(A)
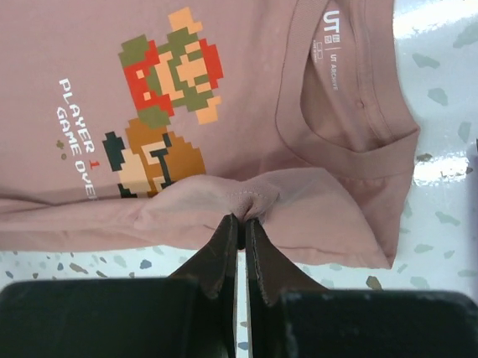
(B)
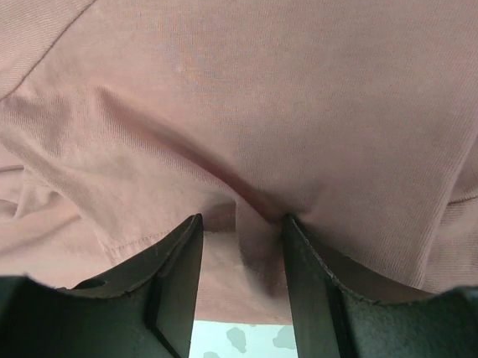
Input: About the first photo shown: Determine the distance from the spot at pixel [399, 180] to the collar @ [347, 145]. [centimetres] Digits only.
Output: 4.9
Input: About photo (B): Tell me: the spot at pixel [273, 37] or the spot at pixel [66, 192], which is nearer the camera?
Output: spot at pixel [273, 37]
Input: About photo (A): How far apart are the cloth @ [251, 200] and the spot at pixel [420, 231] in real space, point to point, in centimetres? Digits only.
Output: 18.5
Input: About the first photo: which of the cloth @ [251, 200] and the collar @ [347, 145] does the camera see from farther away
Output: collar
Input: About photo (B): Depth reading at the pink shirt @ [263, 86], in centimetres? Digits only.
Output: 12.2
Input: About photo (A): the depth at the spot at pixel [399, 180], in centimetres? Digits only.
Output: 25.5
